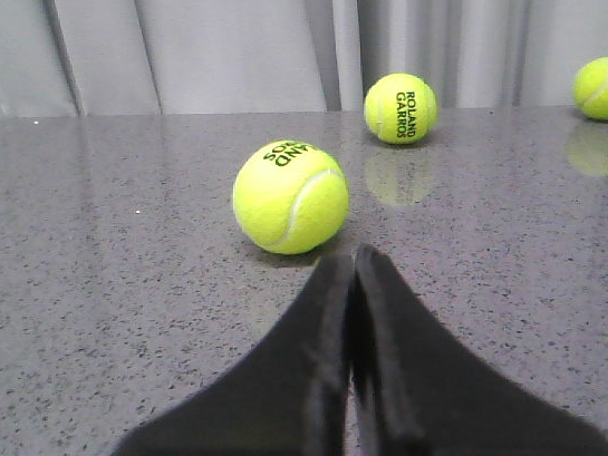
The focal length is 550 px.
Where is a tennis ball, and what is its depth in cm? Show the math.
Position in the image: (290, 191)
Endpoints: (250, 237), (330, 157)
Size in the image = sqrt((330 - 250)^2 + (237 - 157)^2) = 113 px
True size: about 6.6 cm
Distance = focal length * true size / size in the image = 550 * 6.6 / 113 = 32.1 cm
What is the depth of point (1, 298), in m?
0.30
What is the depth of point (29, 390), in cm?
23.4
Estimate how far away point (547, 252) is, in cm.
32.9
